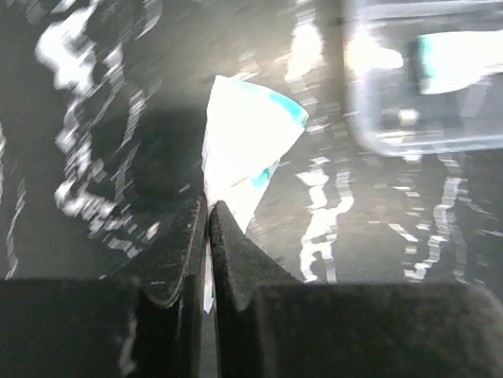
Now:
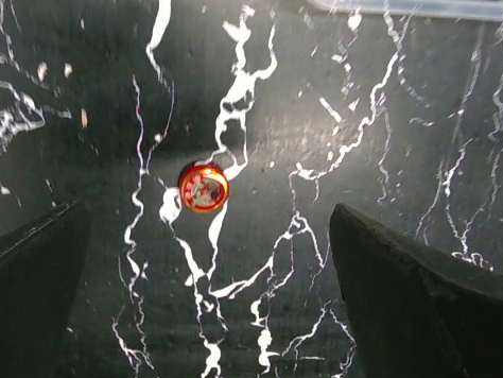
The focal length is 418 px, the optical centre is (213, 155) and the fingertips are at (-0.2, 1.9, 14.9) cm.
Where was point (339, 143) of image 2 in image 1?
[414, 260]
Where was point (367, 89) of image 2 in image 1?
[435, 211]
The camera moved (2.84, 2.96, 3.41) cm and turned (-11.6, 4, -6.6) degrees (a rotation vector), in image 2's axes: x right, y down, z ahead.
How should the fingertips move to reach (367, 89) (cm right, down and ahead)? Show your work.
In image 1: (435, 211)
Lens distortion: small
Without the rotation = (435, 211) rotated by (11.6, -4, 6.6) degrees = (394, 148)
Shift in y = 148 - 89 = 59 px
Pixels from centre = 148 - 155 = -7 px
Depth = (focal length * move down - pixels from centre * move ahead) / shift = (418 * 2.96 - (-7) * 3.41) / 59 = (1237.28 - (-23.87)) / 59 = 1261.15 / 59 = 21.4 cm
Right of the camera = (x - centre x) * depth / focal length = (367 - 213) * 21.4 / 418 = 7.9 cm
Down from the camera = (y - centre y) * depth / focal length = (89 - 155) * 21.4 / 418 = -3.4 cm
From the fingertips = (right, down, depth) - fingertips = (7.9, -3.4, 21.4) - (-0.2, 1.9, 14.9) = (8.1, -5.3, 6.5) cm
Between the fingers? no
